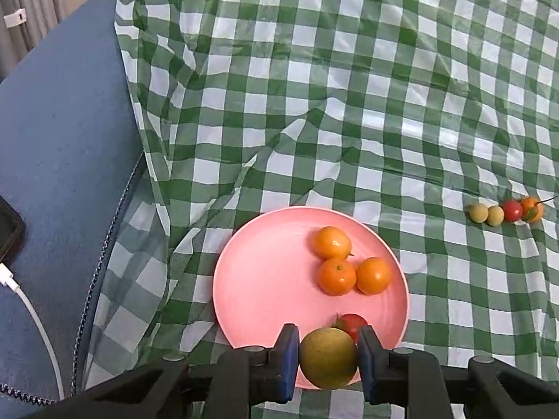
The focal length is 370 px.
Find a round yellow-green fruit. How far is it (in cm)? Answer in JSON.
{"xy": [328, 362], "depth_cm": 12.3}
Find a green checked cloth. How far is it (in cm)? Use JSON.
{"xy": [389, 86], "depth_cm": 52.6}
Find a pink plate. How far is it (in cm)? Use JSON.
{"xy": [255, 290], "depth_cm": 36.5}
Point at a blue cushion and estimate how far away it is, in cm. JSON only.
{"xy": [57, 121], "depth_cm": 25.2}
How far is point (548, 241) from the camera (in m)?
0.491
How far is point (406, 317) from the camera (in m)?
0.364
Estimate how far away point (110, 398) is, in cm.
7.0
